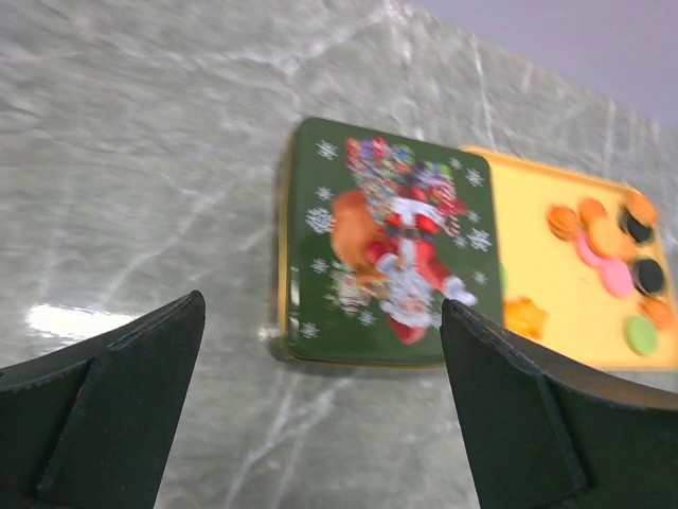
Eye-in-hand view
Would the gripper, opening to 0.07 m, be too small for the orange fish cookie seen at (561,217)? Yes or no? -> No.
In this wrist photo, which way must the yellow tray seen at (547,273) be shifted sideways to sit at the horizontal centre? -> left
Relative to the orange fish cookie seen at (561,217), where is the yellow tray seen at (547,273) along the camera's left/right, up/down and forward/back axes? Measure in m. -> left 0.026, down 0.059, back 0.018
